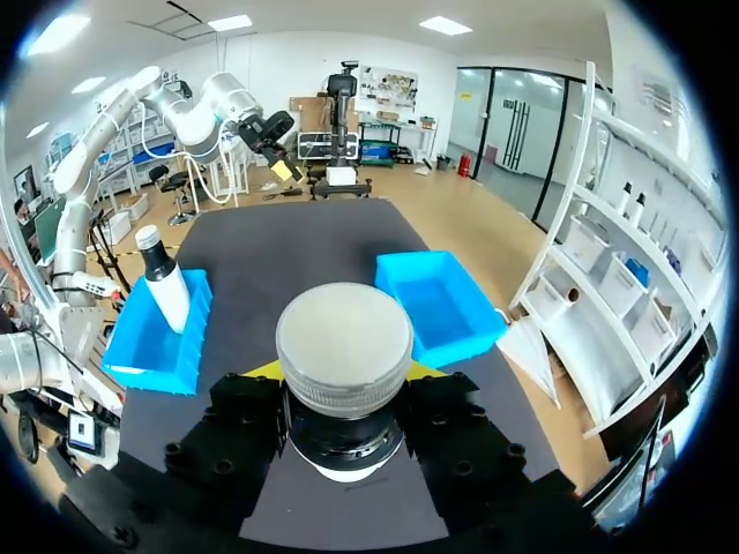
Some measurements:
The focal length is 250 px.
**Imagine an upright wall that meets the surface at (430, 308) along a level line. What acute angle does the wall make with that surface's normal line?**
Approx. 2 degrees.

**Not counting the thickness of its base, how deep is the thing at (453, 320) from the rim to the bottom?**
Approx. 0.068 m.

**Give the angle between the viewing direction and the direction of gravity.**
Approx. 49 degrees.

